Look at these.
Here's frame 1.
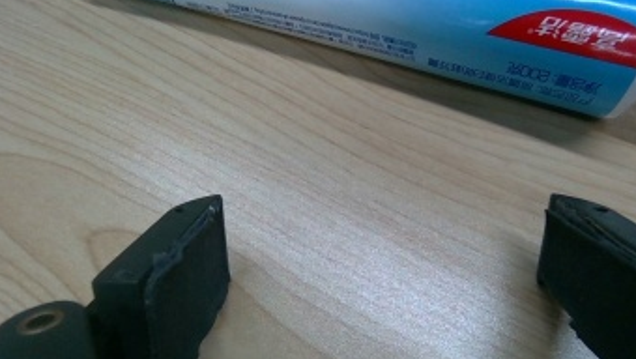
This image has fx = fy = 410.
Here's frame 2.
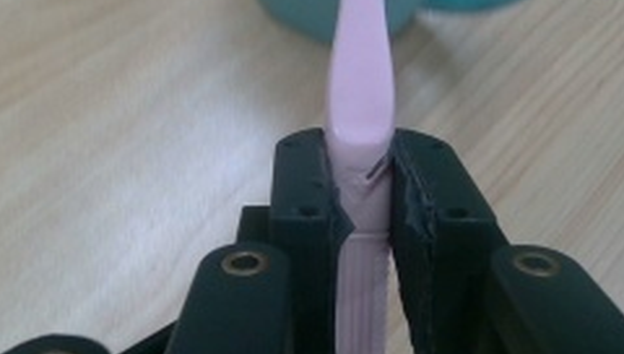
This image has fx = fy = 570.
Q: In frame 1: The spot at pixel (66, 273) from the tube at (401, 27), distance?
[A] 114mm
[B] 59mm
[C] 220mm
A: A
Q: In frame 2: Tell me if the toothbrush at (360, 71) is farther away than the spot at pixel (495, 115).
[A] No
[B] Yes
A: A
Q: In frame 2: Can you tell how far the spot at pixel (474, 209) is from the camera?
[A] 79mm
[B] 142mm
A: A
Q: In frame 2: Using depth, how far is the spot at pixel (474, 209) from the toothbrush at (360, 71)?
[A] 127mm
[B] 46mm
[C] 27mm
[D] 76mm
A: C
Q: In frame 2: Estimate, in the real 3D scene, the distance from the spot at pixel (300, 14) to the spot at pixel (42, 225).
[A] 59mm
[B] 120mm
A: B
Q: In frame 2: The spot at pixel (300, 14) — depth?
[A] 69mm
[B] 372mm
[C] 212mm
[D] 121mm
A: C
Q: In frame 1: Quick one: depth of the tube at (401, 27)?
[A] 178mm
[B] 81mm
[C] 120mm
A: C
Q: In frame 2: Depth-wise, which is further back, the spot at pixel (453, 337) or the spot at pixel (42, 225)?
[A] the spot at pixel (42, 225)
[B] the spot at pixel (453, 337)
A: A
